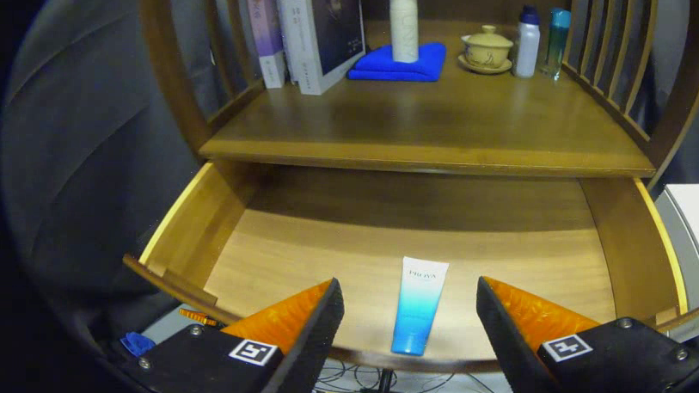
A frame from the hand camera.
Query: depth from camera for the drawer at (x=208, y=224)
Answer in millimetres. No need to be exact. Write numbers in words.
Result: Three hundred twenty millimetres.
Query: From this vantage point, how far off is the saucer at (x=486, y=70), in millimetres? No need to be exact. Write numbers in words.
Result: Three hundred thirty-six millimetres.
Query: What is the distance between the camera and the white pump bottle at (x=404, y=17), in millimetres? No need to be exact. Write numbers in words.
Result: Three hundred twenty-nine millimetres.
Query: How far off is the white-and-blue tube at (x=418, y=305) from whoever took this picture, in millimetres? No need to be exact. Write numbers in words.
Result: Two hundred fifty-seven millimetres.
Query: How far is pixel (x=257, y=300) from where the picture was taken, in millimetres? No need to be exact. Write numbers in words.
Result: Two hundred ninety-three millimetres.
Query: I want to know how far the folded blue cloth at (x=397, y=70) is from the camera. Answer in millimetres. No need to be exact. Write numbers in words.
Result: Three hundred fifty-six millimetres.
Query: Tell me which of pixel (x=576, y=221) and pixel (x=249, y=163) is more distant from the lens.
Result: Pixel (x=249, y=163).
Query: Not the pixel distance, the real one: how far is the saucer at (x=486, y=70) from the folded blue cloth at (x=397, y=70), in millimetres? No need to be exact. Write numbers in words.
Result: One hundred thirty-four millimetres.
